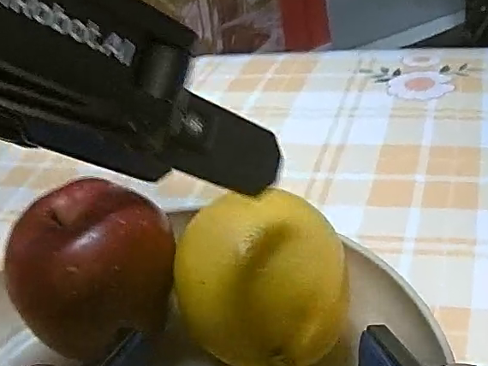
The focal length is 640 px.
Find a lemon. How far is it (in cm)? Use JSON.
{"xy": [260, 273], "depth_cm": 17.9}
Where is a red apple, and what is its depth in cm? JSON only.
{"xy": [89, 254], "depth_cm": 18.9}
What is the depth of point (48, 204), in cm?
20.9
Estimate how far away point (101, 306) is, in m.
0.190
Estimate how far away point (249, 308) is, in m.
0.177
